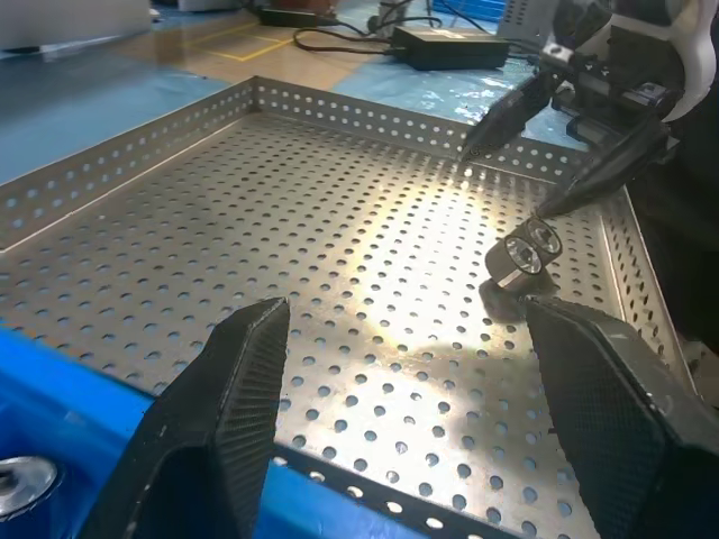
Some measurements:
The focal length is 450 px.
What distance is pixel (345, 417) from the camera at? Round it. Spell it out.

Twenty-two centimetres

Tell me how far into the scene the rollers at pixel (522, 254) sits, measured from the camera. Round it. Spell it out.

Thirty-one centimetres

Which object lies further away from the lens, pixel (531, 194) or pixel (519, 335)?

Pixel (531, 194)

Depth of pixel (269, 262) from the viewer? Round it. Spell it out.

Thirty-two centimetres

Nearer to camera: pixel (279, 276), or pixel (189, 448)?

Pixel (189, 448)

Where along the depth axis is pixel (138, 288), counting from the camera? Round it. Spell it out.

Twenty-eight centimetres

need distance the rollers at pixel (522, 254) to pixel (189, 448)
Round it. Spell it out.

Twenty-nine centimetres

